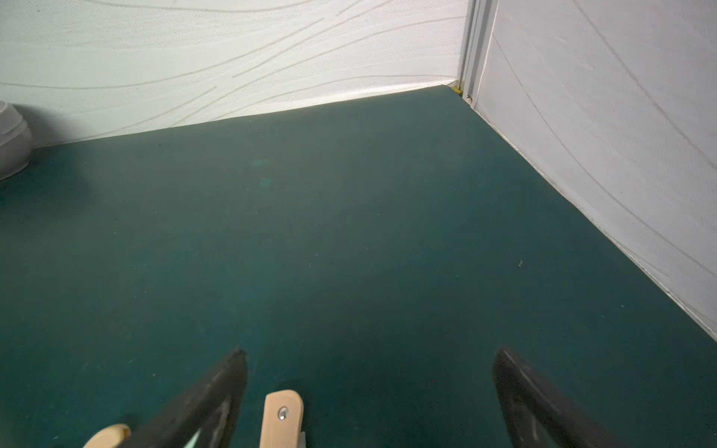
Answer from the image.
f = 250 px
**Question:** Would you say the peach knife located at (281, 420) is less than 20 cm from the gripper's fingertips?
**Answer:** Yes.

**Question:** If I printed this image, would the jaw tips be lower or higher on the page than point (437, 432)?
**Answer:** Higher.

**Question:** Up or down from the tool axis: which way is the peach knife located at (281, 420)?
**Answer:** Down.

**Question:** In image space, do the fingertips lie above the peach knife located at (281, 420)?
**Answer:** Yes.

